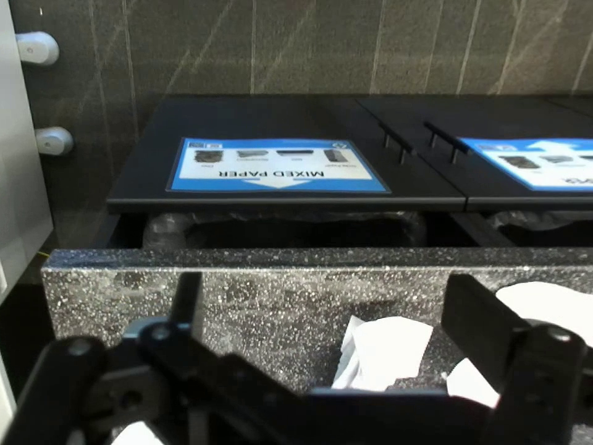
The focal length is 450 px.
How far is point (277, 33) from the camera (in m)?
1.111
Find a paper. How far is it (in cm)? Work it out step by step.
Position in the image: (383, 343)
Edges: (342, 346), (419, 365)
Apparent span = √((419 - 342)² + (365 - 346)²) = 79 px
Actual span ≈ 7.5 cm
Distance = focal length · actual span / apparent span = 450 · 7.5 / 79 = 42.7 cm
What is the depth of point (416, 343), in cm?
42.1
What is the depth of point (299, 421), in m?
0.078
